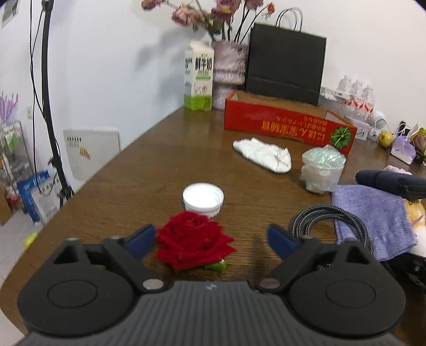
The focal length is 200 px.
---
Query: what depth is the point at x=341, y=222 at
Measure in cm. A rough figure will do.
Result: About 18 centimetres.
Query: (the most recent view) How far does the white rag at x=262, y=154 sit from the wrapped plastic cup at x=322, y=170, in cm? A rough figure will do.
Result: About 11 centimetres.
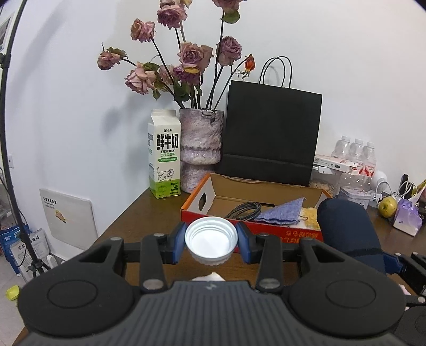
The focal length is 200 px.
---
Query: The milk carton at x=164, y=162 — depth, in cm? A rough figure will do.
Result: About 50 centimetres.
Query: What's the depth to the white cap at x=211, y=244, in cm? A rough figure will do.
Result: About 13 centimetres.
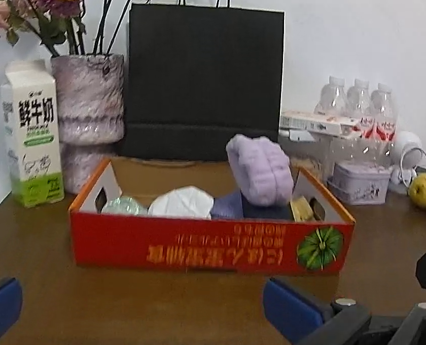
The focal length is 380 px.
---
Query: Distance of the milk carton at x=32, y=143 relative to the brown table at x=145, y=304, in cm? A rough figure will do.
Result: About 33 centimetres.
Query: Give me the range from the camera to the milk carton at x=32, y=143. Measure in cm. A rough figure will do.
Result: About 54 centimetres.
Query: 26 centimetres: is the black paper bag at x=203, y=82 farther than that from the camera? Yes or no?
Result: Yes.
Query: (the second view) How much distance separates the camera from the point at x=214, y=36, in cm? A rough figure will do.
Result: About 53 centimetres.
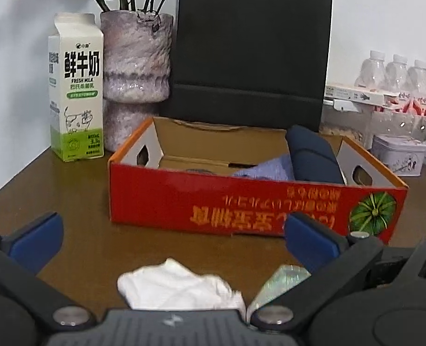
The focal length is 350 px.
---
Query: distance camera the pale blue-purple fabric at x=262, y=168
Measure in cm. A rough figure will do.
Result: About 42 centimetres.
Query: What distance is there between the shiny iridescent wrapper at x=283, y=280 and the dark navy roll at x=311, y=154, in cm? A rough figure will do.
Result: About 21 centimetres.
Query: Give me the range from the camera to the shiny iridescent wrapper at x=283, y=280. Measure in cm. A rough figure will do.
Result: About 22 centimetres.
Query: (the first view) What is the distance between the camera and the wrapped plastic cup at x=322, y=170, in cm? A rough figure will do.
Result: About 22 centimetres.
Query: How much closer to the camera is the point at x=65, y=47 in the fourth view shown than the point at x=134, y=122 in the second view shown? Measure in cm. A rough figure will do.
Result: 19 centimetres.
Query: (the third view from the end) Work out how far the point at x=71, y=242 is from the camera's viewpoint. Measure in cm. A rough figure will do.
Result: About 87 centimetres.
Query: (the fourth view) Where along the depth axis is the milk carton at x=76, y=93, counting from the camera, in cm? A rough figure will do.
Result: About 49 centimetres.
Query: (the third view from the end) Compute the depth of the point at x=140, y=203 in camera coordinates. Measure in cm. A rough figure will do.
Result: About 49 centimetres.
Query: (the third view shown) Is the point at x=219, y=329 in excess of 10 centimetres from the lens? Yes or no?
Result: Yes.
